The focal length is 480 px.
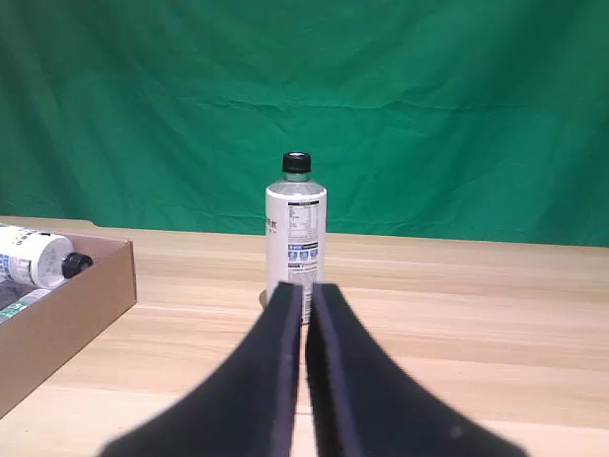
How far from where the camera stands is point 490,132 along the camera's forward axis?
3.246 ft

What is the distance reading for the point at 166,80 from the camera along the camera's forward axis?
1.02m

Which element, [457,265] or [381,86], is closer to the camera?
[457,265]

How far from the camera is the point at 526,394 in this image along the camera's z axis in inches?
17.75

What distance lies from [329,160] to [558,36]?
1.629 ft

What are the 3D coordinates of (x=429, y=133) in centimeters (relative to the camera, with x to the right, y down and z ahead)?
(26.0, -19.7, 100.2)

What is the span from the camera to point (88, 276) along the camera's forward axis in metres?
0.49

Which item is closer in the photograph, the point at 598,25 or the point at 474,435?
the point at 474,435

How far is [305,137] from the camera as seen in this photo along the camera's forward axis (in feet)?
3.39

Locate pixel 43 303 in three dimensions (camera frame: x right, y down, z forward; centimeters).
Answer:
(-23.0, 6.6, 43.7)

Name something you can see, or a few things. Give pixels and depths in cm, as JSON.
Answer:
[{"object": "white bottle", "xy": [297, 228], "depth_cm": 50.3}]

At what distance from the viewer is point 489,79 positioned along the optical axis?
0.95m

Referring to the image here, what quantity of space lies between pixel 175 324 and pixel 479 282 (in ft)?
1.30

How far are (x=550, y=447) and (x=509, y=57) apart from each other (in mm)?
770

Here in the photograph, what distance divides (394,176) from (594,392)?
2.117 feet

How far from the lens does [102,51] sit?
3.315 feet

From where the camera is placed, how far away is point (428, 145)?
1010 mm

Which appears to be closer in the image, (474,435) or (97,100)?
(474,435)
